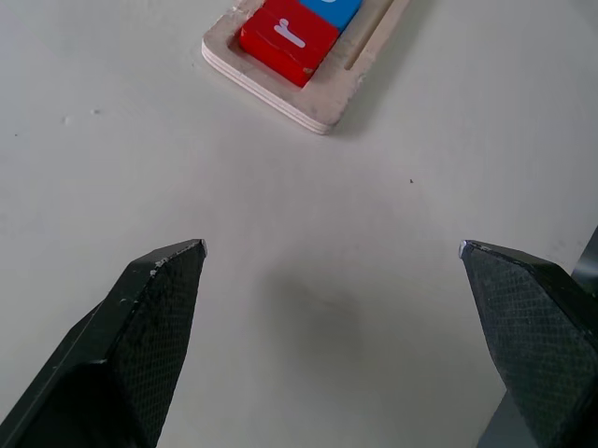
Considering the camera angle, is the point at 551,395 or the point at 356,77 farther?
the point at 356,77

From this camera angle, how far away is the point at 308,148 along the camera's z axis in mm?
144

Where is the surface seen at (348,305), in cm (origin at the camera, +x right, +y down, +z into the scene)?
(1.6, 2.7, 12.6)

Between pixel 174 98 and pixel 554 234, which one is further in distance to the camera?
pixel 554 234

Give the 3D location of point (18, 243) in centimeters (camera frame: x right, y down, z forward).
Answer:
(-8.5, 0.5, 10.9)

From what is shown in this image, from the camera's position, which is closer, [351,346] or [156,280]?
[156,280]

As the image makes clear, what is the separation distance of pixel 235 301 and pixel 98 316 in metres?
0.06

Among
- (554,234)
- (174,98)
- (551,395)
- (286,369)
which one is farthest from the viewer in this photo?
(554,234)

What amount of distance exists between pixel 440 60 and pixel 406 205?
8.5 centimetres

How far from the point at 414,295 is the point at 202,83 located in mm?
112

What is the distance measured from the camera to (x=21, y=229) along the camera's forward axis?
0.11 metres

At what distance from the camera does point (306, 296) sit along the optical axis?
0.12 metres

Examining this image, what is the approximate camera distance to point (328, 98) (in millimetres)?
145

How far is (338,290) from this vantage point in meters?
0.13

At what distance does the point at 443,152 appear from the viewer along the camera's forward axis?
159 mm

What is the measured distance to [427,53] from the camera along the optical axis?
0.584ft

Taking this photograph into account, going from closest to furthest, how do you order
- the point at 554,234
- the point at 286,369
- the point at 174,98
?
the point at 286,369, the point at 174,98, the point at 554,234

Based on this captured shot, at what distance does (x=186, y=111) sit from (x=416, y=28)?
0.402 feet

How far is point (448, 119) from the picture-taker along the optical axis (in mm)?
167

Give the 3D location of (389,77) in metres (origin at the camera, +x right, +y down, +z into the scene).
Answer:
(0.040, -0.067, 0.165)

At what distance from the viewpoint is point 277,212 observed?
0.13 meters

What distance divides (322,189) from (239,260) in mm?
42

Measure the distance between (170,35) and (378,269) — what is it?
0.12 metres
